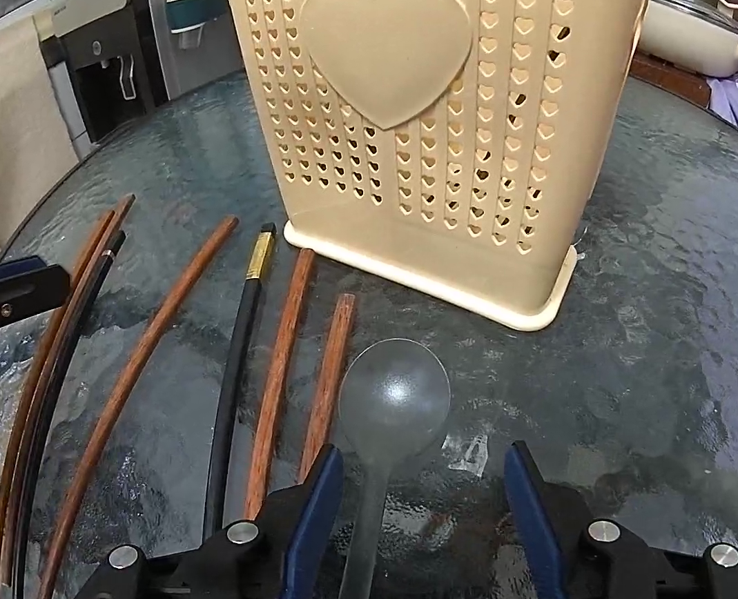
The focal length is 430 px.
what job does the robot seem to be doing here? putting utensils into a holder
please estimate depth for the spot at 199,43 I'd say 26.9 inches.
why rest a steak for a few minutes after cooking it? so it keeps its juices
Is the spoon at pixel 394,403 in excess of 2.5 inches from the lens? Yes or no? Yes
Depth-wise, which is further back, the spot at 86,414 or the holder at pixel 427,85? It would be the spot at 86,414.
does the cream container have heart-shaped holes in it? Yes, its side has rows of heart-shaped holes.
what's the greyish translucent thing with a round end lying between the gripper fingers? a spoon
